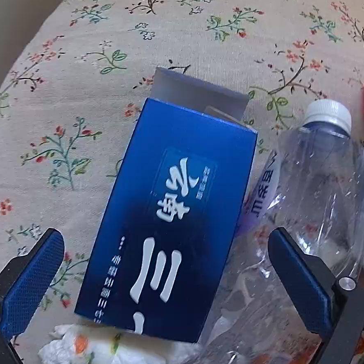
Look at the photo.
Question: Please work out how wide the tall blue box at <171, 222> is. Use m. Number only.
Answer: 0.055

Question: Of the crumpled white tissue at <106, 353> and the floral tablecloth at <167, 17>, which one is farther from the camera?
Answer: floral tablecloth

Question: In this picture, how far from the camera is the tall blue box at <171, 222>? Use m. Number only.
Answer: 0.102

